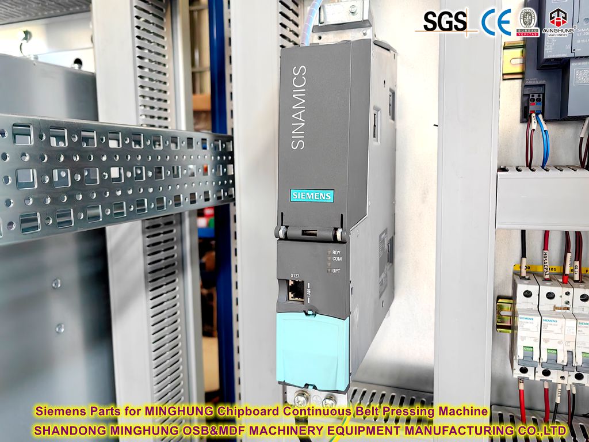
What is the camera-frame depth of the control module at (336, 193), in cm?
38.2
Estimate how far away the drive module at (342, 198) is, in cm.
38.2
